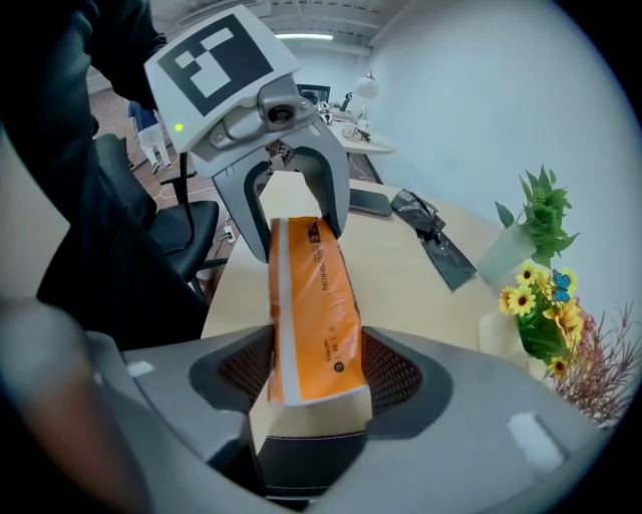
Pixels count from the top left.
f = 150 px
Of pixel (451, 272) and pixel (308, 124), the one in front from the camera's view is pixel (308, 124).
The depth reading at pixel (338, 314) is 0.10 m.
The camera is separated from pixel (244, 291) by 0.19 m.
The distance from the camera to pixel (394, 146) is 0.81 m.
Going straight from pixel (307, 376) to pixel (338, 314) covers 0.05 m.
